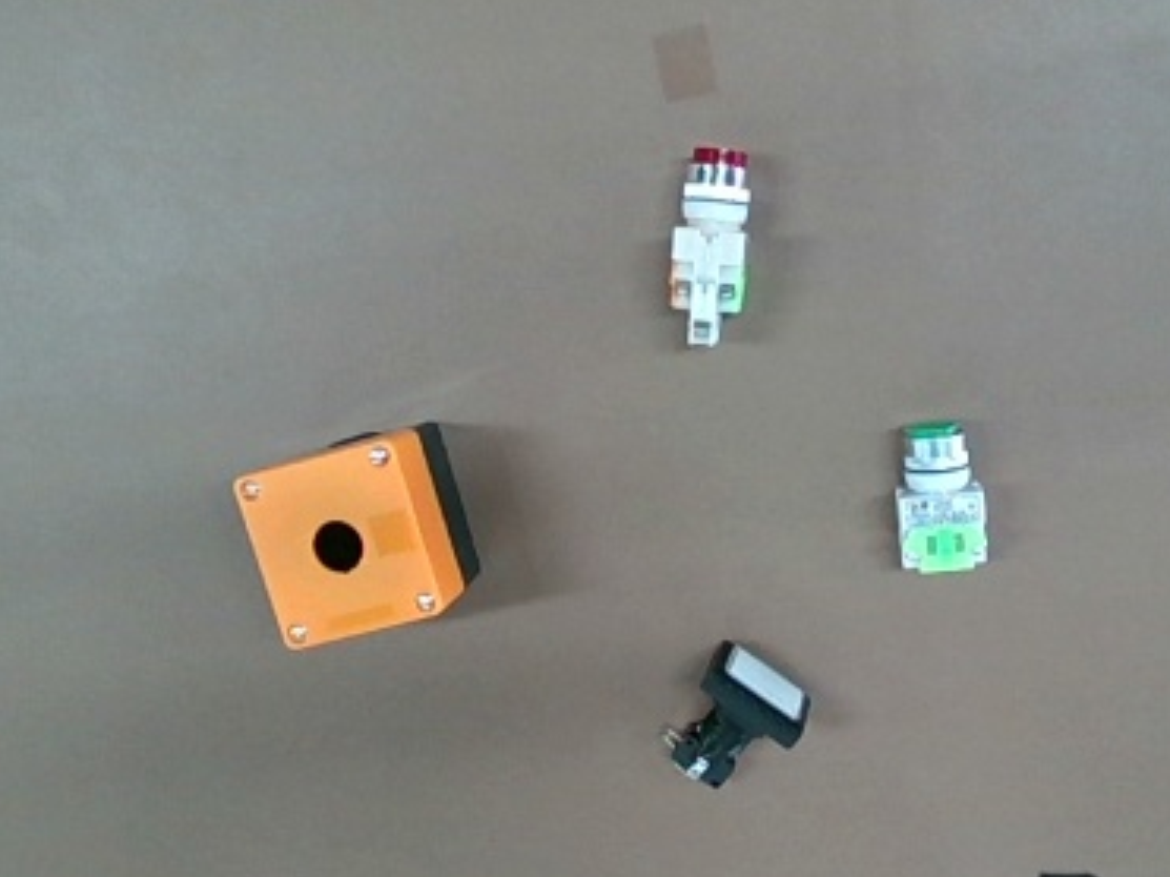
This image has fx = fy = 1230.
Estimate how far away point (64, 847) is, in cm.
60.0
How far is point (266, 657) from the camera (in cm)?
58.1
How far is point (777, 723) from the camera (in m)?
0.54
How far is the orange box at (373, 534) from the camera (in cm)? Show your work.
Real size: about 8.8 cm
Opposite edges: (261, 569), (463, 507)
Size in pixels = sqrt((463 - 261)^2 + (569 - 507)^2) = 211 px
Distance from the camera = focal length * real size / size in pixels = 1230 * 8.8 / 211 = 51.3 cm
